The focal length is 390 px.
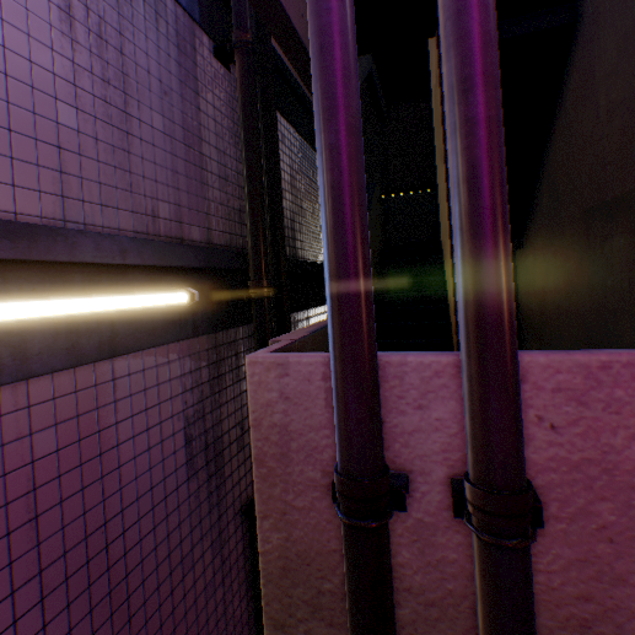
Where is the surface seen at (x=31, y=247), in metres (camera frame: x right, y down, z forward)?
(-1.41, -0.35, 1.84)

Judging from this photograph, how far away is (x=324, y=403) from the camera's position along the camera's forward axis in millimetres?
2168

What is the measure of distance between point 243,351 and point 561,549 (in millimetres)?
3040

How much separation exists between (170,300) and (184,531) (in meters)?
1.82

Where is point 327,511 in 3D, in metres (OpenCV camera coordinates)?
(0.05, 1.04, 2.23)

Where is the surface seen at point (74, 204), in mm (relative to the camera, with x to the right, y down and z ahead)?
(-1424, -665, 2180)

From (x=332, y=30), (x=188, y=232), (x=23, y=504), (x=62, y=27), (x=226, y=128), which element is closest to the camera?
(x=332, y=30)

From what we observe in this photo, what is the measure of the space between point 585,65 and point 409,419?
4.28 metres

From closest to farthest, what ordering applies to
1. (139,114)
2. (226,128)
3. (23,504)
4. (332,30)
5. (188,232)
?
1. (332,30)
2. (23,504)
3. (139,114)
4. (188,232)
5. (226,128)

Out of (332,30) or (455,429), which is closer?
(332,30)

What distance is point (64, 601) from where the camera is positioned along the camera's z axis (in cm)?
213

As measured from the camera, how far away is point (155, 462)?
2.83m

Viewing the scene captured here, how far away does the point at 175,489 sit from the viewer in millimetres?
3044

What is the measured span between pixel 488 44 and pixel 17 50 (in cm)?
225

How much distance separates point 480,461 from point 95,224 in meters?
2.41

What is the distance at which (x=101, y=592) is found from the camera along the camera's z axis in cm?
237

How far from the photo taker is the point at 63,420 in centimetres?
212

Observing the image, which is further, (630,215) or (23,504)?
(630,215)

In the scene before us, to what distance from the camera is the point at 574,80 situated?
4293 mm

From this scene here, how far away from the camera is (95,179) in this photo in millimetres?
2324

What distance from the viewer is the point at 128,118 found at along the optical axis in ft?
8.52

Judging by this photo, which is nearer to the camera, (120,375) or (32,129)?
(32,129)

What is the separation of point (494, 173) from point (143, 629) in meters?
3.39
